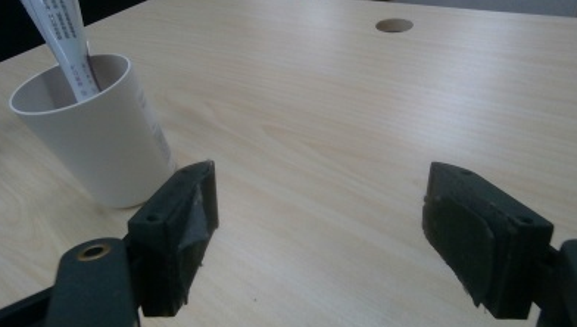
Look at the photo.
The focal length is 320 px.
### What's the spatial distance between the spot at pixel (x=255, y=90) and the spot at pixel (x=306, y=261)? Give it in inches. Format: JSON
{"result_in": 8.5}

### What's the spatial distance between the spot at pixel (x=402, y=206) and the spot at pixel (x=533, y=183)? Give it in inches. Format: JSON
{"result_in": 3.7}

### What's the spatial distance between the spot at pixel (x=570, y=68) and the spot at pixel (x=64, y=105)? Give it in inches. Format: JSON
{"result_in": 18.1}

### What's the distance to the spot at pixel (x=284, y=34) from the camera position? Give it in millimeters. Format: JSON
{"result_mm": 457}

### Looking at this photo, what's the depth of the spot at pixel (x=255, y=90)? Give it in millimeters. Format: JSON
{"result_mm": 358}

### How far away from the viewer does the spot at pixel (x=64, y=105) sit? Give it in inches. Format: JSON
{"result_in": 9.4}

